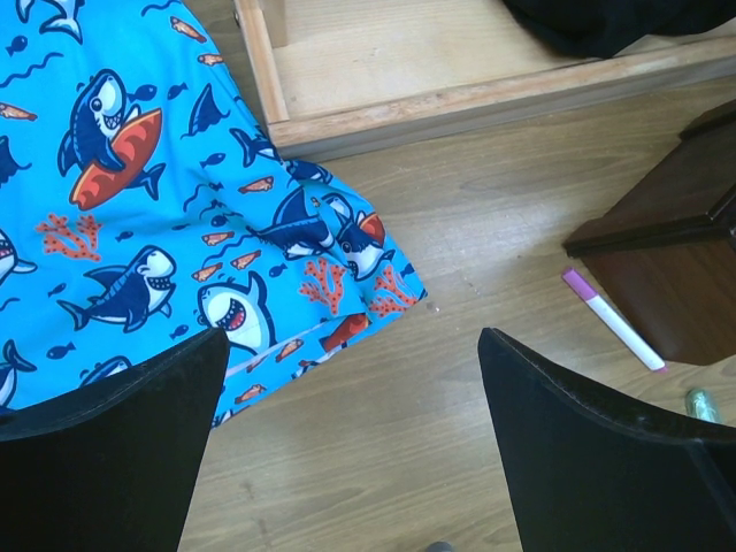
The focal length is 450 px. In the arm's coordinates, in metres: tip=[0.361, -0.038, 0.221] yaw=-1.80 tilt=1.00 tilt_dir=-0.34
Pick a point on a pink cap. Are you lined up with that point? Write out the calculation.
Pink cap: pixel (573, 278)
Where the gripper would land if it went straight down: (323, 336)
Offset right in the image: about 0.210 m
Offset up in the image: about 0.046 m
Image right, in the arm's axes = (cos(yaw), sin(yaw)) = (cos(-1.80), sin(-1.80)) = (-0.227, -0.974)
Image up, in the arm's axes = (-sin(yaw), cos(yaw)) = (0.974, -0.227)
Move = offset right * image right + offset up * image up = 0.210 * (-0.227, -0.974) + 0.046 * (0.974, -0.227) = (-0.003, -0.215) m
New position = tip + move = (0.361, -0.038) + (-0.003, -0.215) = (0.358, -0.253) m
Length of the move = sqrt((-0.003)^2 + (-0.215)^2) = 0.215 m
Lined up (within 0.02 m)? 0.215 >= 0.02, so no
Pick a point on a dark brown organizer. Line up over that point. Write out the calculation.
Dark brown organizer: pixel (660, 253)
Where the gripper would land if it went straight down: (323, 336)
Offset right in the image: about 0.225 m
Offset up in the image: about 0.055 m
Image right, in the arm's axes = (cos(yaw), sin(yaw)) = (cos(-1.80), sin(-1.80)) = (-0.227, -0.974)
Image up, in the arm's axes = (-sin(yaw), cos(yaw)) = (0.974, -0.227)
Move = offset right * image right + offset up * image up = 0.225 * (-0.227, -0.974) + 0.055 * (0.974, -0.227) = (0.002, -0.232) m
New position = tip + move = (0.361, -0.038) + (0.002, -0.232) = (0.363, -0.270) m
Length of the move = sqrt(0.002^2 + (-0.232)^2) = 0.232 m
Lined up already (within 0.02 m)? 0.232 >= 0.02, so no
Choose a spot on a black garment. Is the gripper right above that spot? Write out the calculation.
Black garment: pixel (579, 28)
Where the gripper would land if it went straight down: (323, 336)
Offset right in the image: about 0.195 m
Offset up in the image: about 0.238 m
Image right, in the arm's axes = (cos(yaw), sin(yaw)) = (cos(-1.80), sin(-1.80)) = (-0.227, -0.974)
Image up, in the arm's axes = (-sin(yaw), cos(yaw)) = (0.974, -0.227)
Move = offset right * image right + offset up * image up = 0.195 * (-0.227, -0.974) + 0.238 * (0.974, -0.227) = (0.188, -0.244) m
New position = tip + move = (0.361, -0.038) + (0.188, -0.244) = (0.549, -0.282) m
Length of the move = sqrt(0.188^2 + (-0.244)^2) = 0.308 m
Lined up (within 0.02 m)? 0.308 >= 0.02, so no
